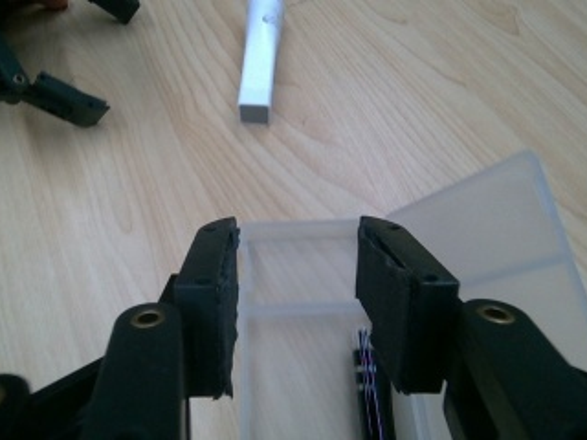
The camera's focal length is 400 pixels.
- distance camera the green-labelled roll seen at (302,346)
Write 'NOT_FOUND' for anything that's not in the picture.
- NOT_FOUND
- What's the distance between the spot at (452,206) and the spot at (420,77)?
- 4.9 inches
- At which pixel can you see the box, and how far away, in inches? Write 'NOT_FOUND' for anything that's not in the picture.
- (294,228), 8.6 inches
